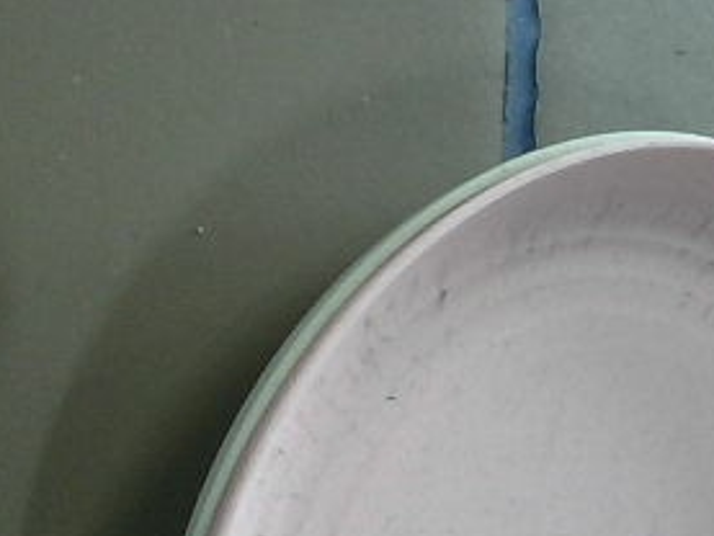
Operator: Find the depth of the white plate seen at column 241, row 452. Measure in millimeters. It may not be in the frame, in which case answer 'absent'.
Robot: Looks like 223 millimeters.
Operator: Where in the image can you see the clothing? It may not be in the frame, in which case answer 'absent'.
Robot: absent
Operator: Judge whether the spot at column 478, row 408 lies more than 500 millimeters away from the camera. Yes or no?
Robot: No.
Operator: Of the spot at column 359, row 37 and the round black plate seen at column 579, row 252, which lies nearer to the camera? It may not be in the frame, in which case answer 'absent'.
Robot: absent
